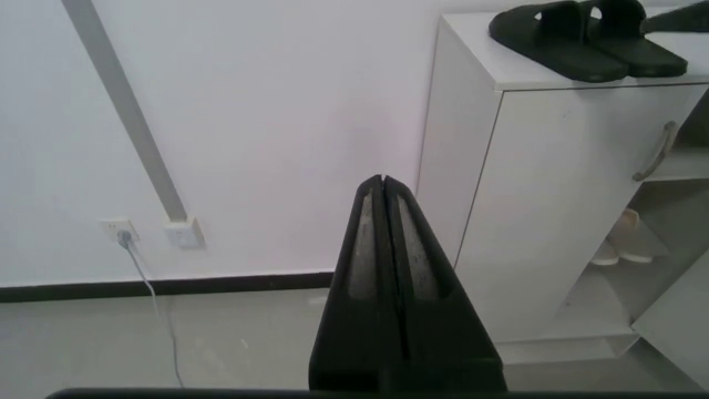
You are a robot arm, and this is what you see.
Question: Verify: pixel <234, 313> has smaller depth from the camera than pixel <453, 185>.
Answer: no

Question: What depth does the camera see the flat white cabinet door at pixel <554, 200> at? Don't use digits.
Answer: forty-six centimetres

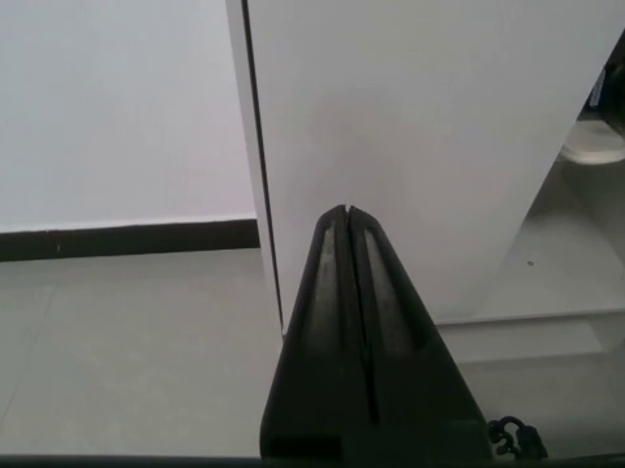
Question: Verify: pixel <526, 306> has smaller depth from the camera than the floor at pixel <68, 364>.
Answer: yes

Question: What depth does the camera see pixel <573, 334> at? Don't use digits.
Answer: fifty-eight centimetres

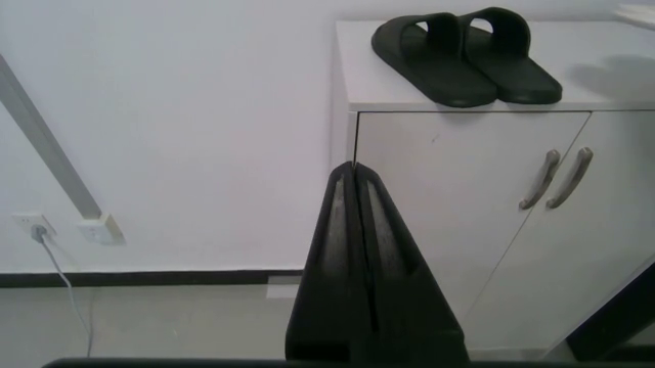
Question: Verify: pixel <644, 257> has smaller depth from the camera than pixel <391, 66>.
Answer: no

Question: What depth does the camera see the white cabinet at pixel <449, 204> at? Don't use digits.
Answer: thirty-eight centimetres

